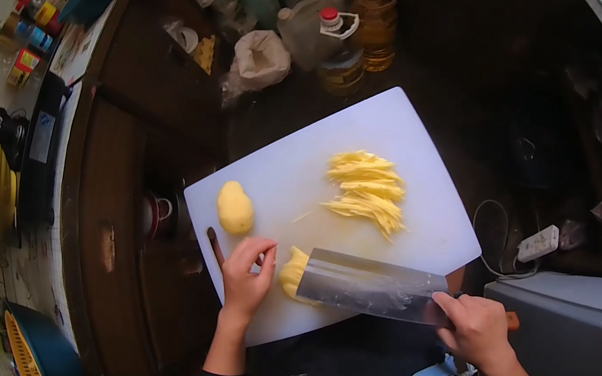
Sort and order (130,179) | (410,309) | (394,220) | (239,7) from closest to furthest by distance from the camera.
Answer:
(410,309) → (394,220) → (130,179) → (239,7)

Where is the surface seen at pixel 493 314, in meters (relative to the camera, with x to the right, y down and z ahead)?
(0.224, 0.153, 0.226)

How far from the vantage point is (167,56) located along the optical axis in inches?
23.00

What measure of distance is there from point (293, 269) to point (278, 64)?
0.688 m

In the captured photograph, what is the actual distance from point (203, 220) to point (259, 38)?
2.300ft

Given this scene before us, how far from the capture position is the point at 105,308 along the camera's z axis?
0.333 metres

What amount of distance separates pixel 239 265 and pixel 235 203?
10.8 cm

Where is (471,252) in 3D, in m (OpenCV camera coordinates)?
(0.265, 0.104, 0.345)

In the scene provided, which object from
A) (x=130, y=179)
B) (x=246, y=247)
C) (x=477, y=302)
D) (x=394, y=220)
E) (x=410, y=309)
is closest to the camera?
(x=477, y=302)

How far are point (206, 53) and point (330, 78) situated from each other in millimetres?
521

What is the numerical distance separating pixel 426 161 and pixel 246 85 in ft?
2.259

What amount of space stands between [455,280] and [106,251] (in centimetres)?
63.6

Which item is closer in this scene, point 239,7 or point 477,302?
point 477,302

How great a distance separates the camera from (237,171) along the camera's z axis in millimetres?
454

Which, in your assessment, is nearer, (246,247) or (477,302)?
(477,302)

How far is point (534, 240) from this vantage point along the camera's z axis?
1.816ft

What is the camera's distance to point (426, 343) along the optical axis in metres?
0.316

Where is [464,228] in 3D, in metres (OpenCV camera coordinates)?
(0.253, 0.066, 0.353)

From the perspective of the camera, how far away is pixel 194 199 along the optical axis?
470 millimetres

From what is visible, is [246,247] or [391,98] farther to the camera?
[391,98]

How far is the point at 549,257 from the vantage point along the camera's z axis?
51.4cm

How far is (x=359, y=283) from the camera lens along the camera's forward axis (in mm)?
324

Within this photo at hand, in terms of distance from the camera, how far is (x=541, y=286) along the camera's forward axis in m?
0.426
